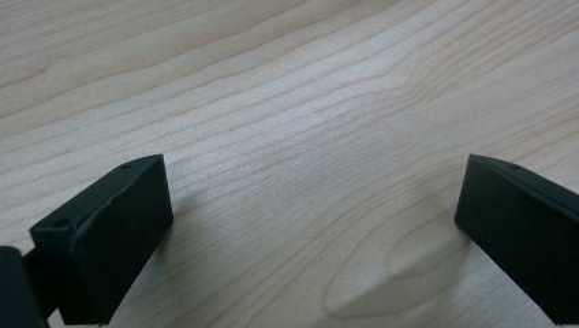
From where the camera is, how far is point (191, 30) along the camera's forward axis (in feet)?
0.472

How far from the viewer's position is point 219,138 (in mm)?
118

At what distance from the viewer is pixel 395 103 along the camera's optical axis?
127 mm

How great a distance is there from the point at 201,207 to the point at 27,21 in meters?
0.135

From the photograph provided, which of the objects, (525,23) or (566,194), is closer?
(566,194)

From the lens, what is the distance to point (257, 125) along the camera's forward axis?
4.76 inches

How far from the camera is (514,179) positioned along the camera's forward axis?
0.236 feet

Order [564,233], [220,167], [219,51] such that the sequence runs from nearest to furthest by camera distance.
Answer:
[564,233] < [220,167] < [219,51]

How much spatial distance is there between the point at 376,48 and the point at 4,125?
162 mm

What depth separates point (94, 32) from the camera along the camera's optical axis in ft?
0.467

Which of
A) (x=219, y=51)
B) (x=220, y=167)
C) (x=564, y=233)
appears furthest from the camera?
(x=219, y=51)

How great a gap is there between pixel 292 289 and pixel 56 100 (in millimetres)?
124

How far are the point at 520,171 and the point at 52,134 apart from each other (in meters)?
0.160

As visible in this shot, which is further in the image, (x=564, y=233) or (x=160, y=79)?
(x=160, y=79)

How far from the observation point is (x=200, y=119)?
122 mm

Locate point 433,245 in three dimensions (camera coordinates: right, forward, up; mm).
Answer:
(49, 101, -28)

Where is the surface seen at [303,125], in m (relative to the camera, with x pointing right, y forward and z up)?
(0.006, 0.121, 0.016)

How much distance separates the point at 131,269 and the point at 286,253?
47 millimetres

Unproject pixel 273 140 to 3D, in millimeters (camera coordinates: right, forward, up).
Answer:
(-6, 118, 10)

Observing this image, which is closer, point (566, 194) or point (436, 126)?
point (566, 194)

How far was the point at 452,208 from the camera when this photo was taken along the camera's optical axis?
0.351ft

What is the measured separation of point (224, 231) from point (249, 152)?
0.032 meters

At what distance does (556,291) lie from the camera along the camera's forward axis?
63 mm
